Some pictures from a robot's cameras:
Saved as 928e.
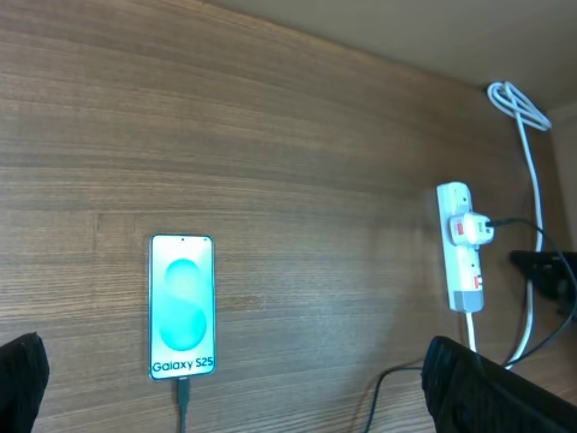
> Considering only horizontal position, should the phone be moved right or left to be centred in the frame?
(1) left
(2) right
2
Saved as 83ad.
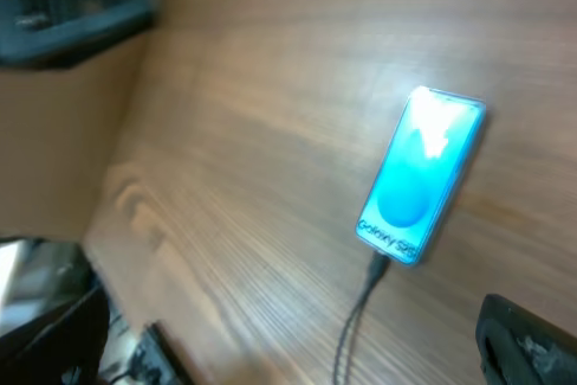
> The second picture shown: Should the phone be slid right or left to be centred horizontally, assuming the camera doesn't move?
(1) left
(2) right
1
